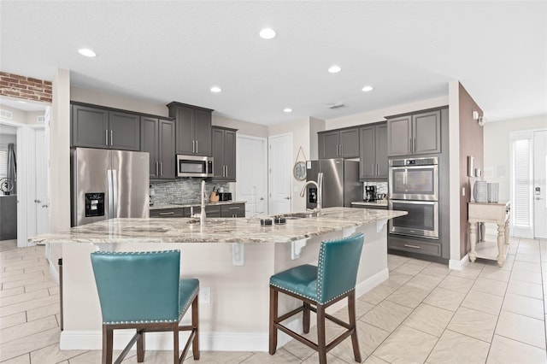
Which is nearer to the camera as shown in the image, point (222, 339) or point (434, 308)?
point (222, 339)

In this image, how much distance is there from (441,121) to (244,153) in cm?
392

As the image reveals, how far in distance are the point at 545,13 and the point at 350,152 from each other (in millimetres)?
3354

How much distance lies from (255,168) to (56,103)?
397cm

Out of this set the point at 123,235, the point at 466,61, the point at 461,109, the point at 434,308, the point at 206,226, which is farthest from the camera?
the point at 461,109

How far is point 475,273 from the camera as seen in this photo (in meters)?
3.71

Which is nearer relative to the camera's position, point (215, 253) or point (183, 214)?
point (215, 253)

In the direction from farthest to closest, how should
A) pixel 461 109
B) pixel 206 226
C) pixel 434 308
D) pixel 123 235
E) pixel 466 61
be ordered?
pixel 461 109 > pixel 466 61 > pixel 434 308 > pixel 206 226 > pixel 123 235

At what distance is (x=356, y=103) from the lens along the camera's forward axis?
192 inches

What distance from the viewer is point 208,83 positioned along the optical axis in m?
3.84

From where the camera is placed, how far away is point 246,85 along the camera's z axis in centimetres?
397

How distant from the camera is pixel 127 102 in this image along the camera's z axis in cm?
446

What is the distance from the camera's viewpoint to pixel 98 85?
3.87 metres

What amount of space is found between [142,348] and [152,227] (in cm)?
83

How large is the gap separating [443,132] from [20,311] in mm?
5609

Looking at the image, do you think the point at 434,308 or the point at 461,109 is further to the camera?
the point at 461,109

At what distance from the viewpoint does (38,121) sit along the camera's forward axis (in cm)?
529

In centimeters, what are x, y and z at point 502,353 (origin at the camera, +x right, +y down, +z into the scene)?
(169, 126, 201)

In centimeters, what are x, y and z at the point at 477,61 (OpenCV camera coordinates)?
(239, -142, 319)

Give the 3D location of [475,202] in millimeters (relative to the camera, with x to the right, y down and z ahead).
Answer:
(3063, 317, 4125)

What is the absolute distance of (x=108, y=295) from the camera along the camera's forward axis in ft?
4.75

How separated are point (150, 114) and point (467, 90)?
505cm

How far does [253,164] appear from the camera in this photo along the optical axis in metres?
6.52
